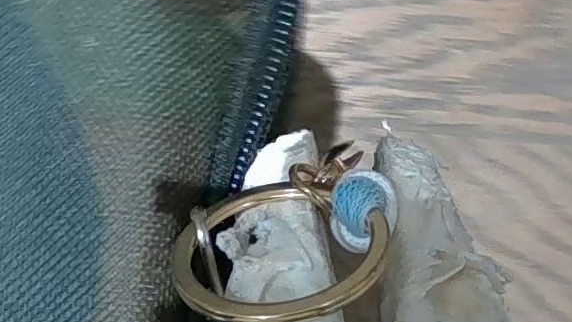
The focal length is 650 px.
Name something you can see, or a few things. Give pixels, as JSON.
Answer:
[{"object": "gold key ring", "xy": [269, 313]}]

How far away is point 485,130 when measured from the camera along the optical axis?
0.304 metres

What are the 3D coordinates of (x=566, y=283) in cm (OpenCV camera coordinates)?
(13.3, 5.8, 29.9)

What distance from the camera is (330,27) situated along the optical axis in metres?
0.303

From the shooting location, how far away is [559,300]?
29.8 cm

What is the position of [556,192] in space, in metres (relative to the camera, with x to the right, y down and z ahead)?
(0.129, 0.015, 0.303)

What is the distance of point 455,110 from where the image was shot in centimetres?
30.4

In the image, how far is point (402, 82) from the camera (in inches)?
11.96

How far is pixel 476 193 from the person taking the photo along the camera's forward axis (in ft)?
0.985

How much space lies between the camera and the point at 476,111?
304mm

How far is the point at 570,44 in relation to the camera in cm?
31.0
